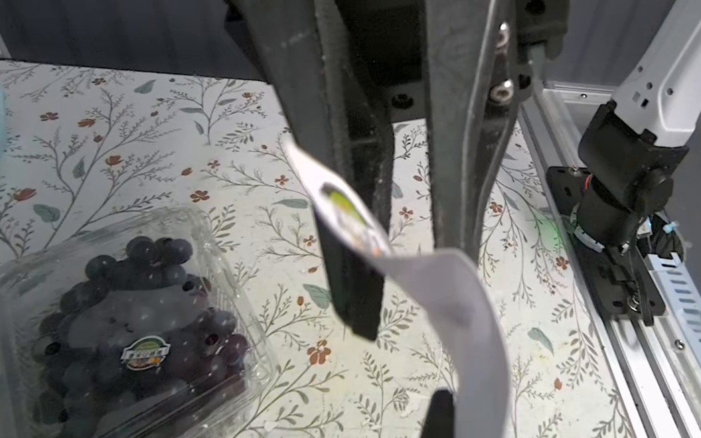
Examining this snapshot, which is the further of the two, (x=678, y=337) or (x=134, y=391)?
(x=678, y=337)

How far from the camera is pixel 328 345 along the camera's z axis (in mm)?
397

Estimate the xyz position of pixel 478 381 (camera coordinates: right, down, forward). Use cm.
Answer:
(2.3, 2.7, 8.0)

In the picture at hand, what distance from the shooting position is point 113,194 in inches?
19.87

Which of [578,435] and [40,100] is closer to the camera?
[578,435]

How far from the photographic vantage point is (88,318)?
0.342m

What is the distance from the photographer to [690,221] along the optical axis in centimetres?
47.7

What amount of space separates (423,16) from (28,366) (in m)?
0.338

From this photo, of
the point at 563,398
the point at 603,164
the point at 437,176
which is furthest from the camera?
the point at 603,164

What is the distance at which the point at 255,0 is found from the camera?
0.362 feet

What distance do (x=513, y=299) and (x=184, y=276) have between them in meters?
0.280

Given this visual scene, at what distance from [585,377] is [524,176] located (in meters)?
0.238

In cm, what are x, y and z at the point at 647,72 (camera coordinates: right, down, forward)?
(26.0, -11.9, 33.6)

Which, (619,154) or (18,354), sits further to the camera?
(619,154)

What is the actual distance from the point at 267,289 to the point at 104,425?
151 millimetres

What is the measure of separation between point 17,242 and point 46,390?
0.192 metres

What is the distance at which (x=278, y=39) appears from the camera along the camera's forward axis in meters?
0.106

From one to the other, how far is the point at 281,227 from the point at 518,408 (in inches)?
10.60

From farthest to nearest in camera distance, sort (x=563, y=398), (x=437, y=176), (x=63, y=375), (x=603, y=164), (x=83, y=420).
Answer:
1. (x=603, y=164)
2. (x=563, y=398)
3. (x=63, y=375)
4. (x=83, y=420)
5. (x=437, y=176)

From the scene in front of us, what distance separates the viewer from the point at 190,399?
31.2 centimetres

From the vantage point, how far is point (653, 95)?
0.333m

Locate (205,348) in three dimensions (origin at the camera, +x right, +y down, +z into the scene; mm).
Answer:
(-86, 73, 323)

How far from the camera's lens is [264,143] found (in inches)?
22.01
